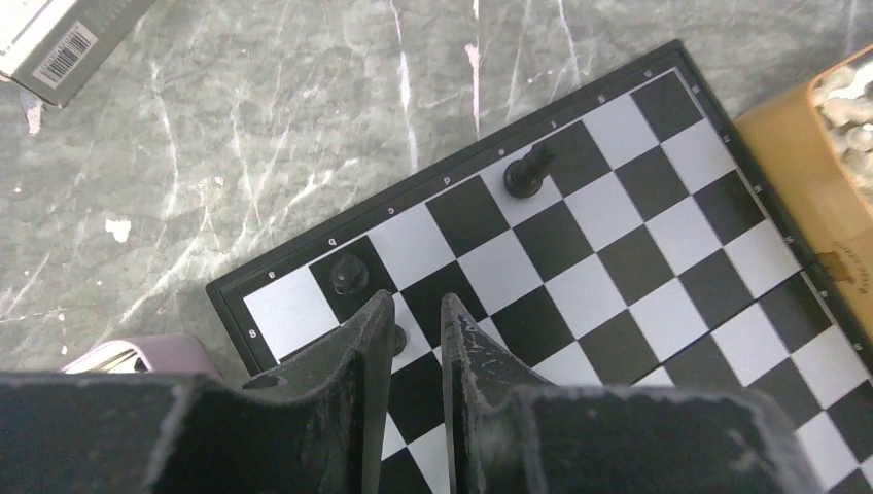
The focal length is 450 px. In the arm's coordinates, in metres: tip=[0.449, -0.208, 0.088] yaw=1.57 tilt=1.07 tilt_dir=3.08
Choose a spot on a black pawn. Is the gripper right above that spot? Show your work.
Black pawn: pixel (350, 273)
Going straight down, the gripper lands at: (408, 310)
Error right in the picture ~ -0.028 m
Error up in the picture ~ 0.017 m
Picture right, in the arm's axes = (cos(yaw), sin(yaw)) = (cos(1.57), sin(1.57)) = (0.001, 1.000)
Picture up, in the arm's axes = (-sin(yaw), cos(yaw)) = (-1.000, 0.001)
Move = error right * picture right + error up * picture up = -0.028 * (0.001, 1.000) + 0.017 * (-1.000, 0.001) = (-0.017, -0.028) m
New position = tip + move = (0.449, -0.208) + (-0.017, -0.028) = (0.432, -0.236) m
Length of the move = sqrt((-0.017)**2 + (-0.028)**2) = 0.033 m
Lined up (within 0.02 m)? 0.033 >= 0.02, so no
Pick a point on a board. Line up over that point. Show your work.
Board: pixel (640, 280)
Going straight down, the gripper lands at: (408, 310)
Error right in the picture ~ 0.117 m
Error up in the picture ~ 0.017 m
Picture right, in the arm's axes = (cos(yaw), sin(yaw)) = (cos(1.57), sin(1.57)) = (0.001, 1.000)
Picture up, in the arm's axes = (-sin(yaw), cos(yaw)) = (-1.000, 0.001)
Move = error right * picture right + error up * picture up = 0.117 * (0.001, 1.000) + 0.017 * (-1.000, 0.001) = (-0.017, 0.117) m
New position = tip + move = (0.449, -0.208) + (-0.017, 0.117) = (0.432, -0.091) m
Length of the move = sqrt((-0.017)**2 + 0.117**2) = 0.118 m
Lined up to begin with (within 0.02 m)? 0.118 >= 0.02, so no
